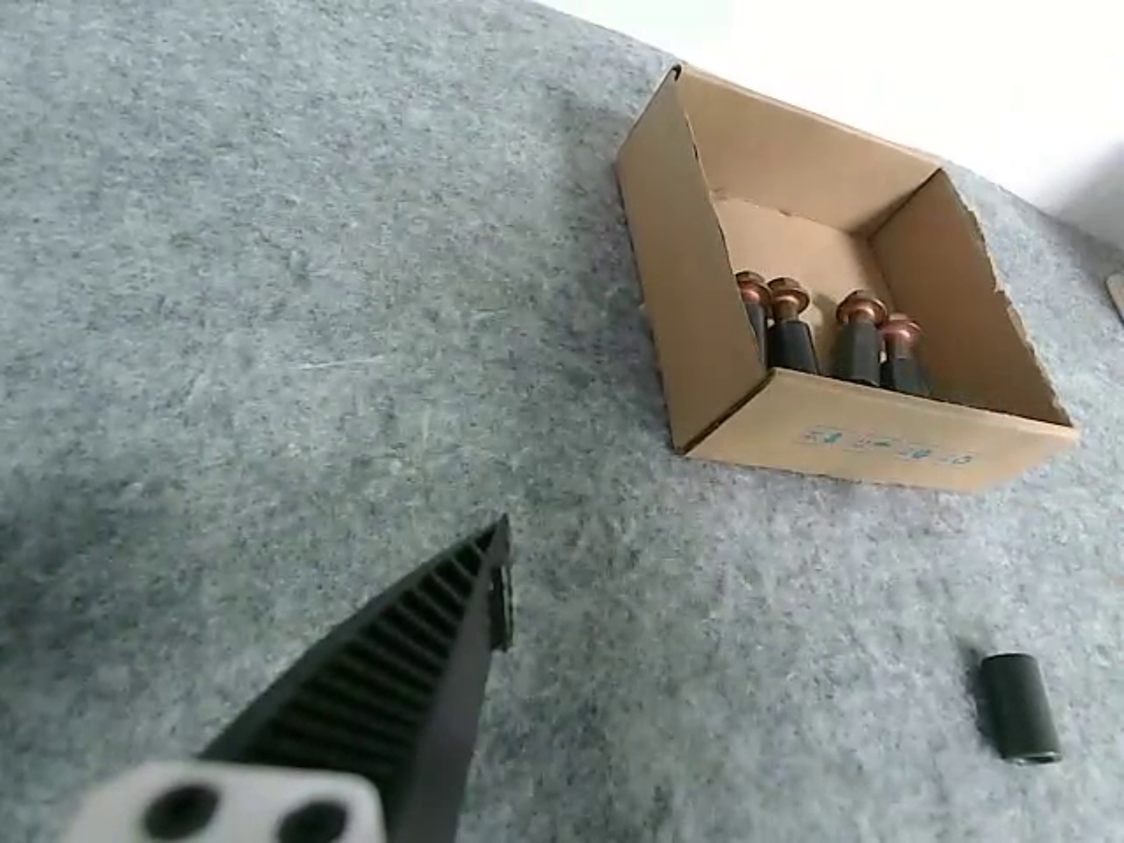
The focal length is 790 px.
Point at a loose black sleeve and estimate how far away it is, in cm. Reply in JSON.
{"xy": [1015, 705], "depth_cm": 27.0}
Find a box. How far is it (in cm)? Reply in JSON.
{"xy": [843, 438], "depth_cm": 27.6}
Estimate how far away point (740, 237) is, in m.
0.360
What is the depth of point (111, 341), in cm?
20.9
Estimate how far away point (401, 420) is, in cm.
23.5
